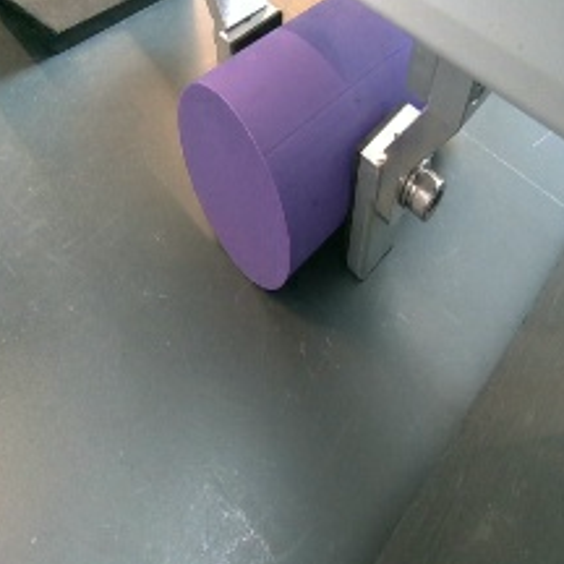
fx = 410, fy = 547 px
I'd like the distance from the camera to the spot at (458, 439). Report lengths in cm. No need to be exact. Looks like 10cm.
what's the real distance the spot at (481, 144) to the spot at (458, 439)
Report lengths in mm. I'd say 103mm.
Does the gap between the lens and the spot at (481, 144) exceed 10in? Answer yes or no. No
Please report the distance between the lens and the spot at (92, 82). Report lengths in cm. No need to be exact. The spot at (92, 82) sits about 18cm away.
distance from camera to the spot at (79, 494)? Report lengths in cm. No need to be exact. Roughly 10cm.
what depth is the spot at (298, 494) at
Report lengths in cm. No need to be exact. Its depth is about 10cm.
